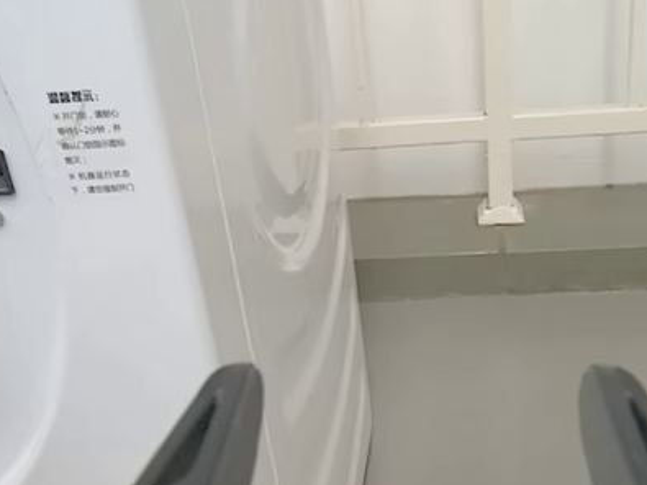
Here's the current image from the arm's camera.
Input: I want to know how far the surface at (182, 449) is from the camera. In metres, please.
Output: 0.092 metres
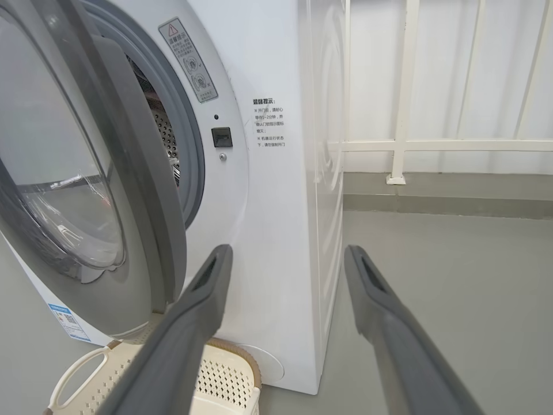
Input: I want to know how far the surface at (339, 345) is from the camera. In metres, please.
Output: 0.596 metres
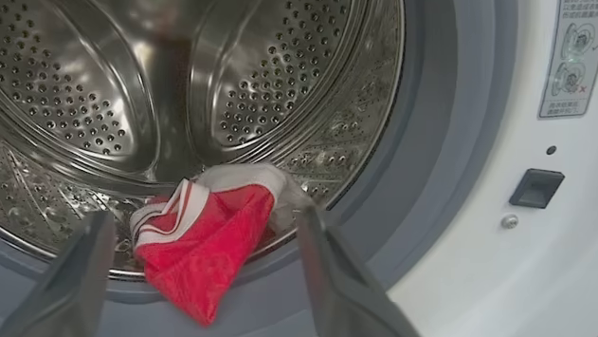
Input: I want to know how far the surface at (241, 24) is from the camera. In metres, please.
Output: 0.534 metres
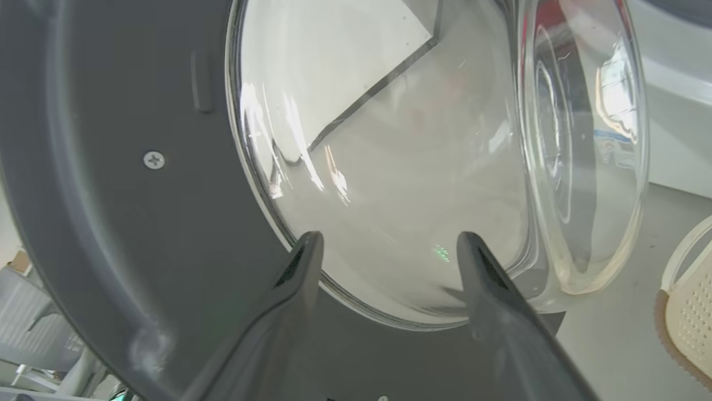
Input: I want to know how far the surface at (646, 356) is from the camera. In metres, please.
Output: 0.459 metres
